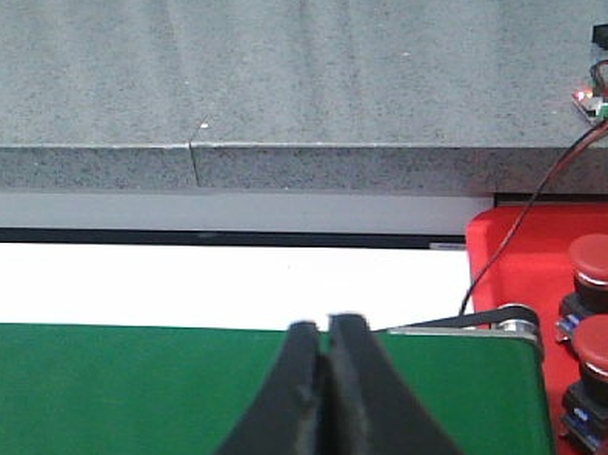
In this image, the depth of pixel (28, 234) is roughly 64.1 cm.
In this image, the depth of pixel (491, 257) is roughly 49.2 cm.
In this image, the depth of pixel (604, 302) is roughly 43.6 cm.
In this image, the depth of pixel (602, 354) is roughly 37.2 cm.
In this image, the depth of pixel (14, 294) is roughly 58.0 cm.
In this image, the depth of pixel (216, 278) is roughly 57.2 cm.
